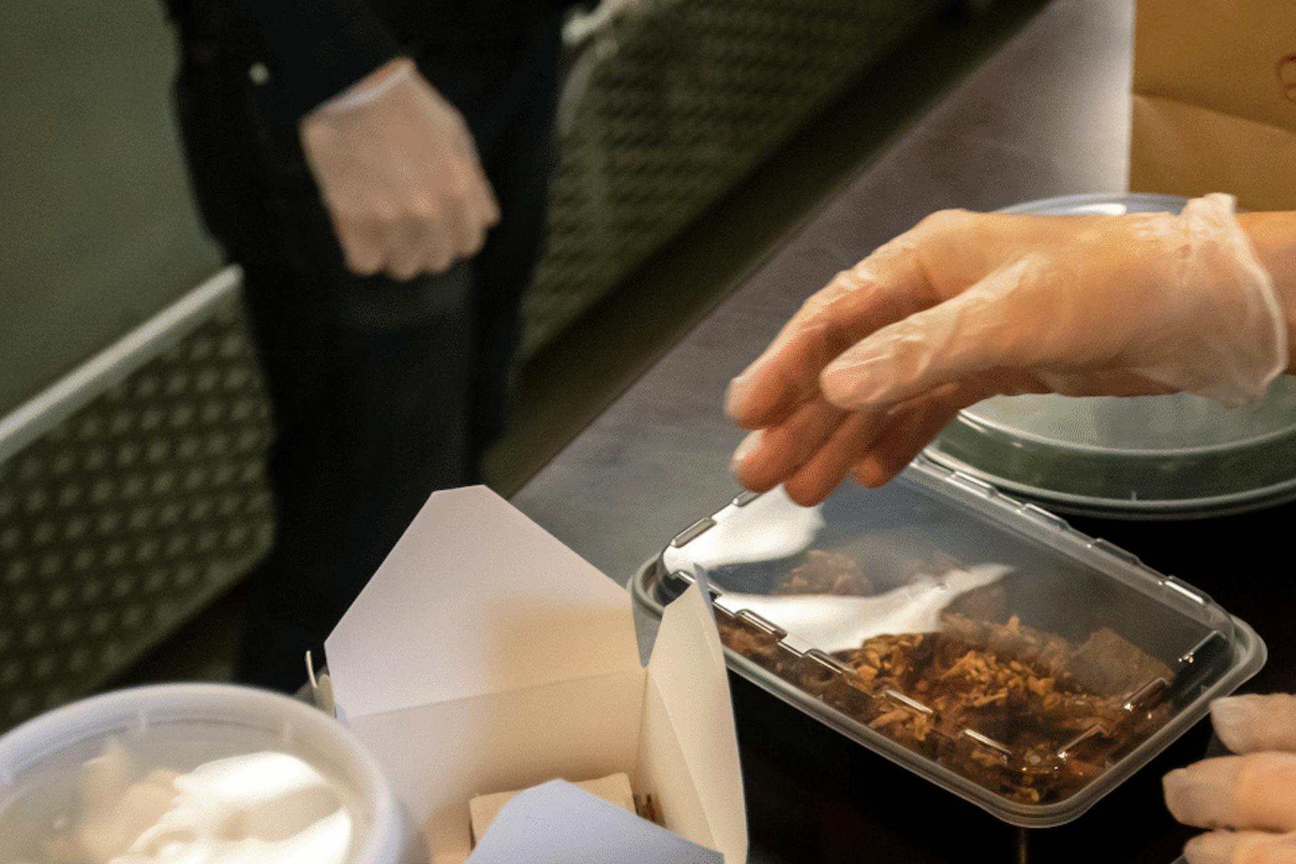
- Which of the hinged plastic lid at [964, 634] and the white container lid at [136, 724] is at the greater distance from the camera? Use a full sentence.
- Between the hinged plastic lid at [964, 634] and the white container lid at [136, 724], the one lying at greater depth is the hinged plastic lid.
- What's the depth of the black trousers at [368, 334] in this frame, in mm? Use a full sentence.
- Seen from the camera, the black trousers at [368, 334] lies at a depth of 1367 mm.
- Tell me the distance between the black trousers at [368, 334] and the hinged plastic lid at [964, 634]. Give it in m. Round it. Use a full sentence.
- A straight line from the black trousers at [368, 334] to the hinged plastic lid at [964, 634] would be 0.67 m long.
